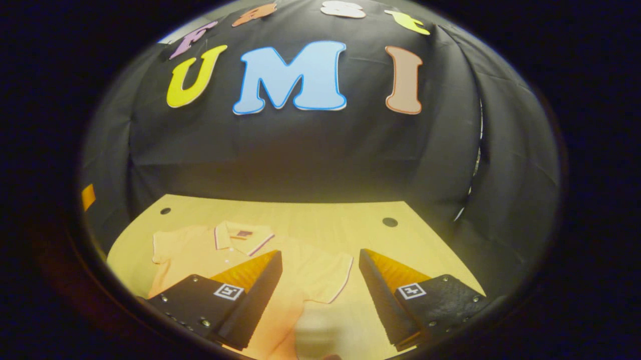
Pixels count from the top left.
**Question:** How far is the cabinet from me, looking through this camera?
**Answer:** The camera can't see the cabinet from here.

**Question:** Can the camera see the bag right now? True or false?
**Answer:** False

